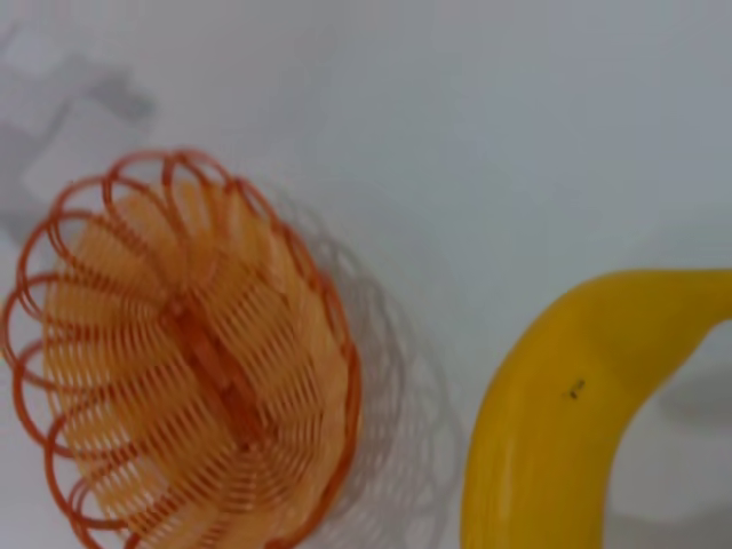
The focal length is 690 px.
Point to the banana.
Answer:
[562,445]

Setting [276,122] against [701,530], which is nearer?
[701,530]

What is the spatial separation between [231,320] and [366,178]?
0.09 meters

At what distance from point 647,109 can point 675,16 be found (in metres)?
0.05

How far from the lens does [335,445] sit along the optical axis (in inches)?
9.89

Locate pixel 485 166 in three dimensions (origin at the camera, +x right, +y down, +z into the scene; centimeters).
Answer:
(4.8, -4.7, 29.8)

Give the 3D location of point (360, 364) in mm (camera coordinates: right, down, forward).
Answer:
(-5, 36, 278)

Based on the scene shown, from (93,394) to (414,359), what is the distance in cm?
13.2

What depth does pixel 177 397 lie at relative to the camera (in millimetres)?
288

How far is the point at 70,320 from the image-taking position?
0.30 metres

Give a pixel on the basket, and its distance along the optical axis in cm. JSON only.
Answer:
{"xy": [172, 367], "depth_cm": 29.5}

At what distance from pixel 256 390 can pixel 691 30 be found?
236 mm

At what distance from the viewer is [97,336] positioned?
30.4cm

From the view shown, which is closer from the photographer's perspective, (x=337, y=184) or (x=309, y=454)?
(x=309, y=454)

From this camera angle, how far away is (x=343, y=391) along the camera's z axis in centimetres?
25.6

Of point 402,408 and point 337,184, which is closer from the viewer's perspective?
point 402,408

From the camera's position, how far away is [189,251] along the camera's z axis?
310 mm

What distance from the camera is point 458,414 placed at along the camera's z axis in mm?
260

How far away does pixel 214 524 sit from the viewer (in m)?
0.26
